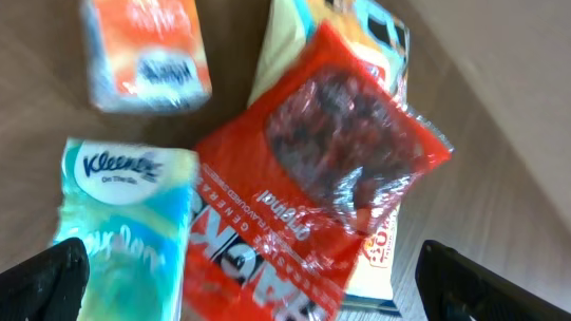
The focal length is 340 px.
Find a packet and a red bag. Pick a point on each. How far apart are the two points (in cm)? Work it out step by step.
Packet: at (148, 69), depth ≈ 16.3 cm
Red bag: at (315, 162), depth ≈ 16.9 cm
Difference in the image plane ≈ 9.2 cm
Depth difference = 16.9 - 16.3 = 0.6 cm
Distance = √(difference in the image plane² + depth difference²) = √(9.2² + 0.6²) = 9.2 cm
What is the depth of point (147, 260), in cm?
12.9
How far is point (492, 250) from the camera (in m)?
0.331
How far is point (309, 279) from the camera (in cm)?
15.6
